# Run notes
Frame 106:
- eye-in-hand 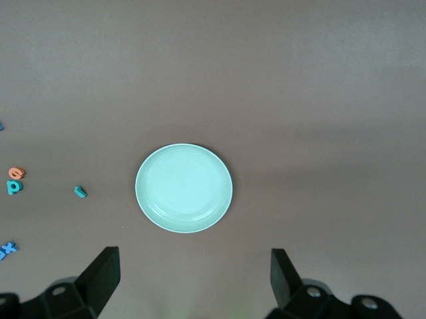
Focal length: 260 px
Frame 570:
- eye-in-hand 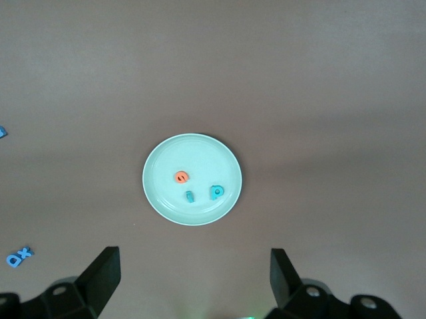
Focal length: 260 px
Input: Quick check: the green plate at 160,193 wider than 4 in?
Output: yep
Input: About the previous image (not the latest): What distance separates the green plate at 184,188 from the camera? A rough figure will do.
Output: 22 in
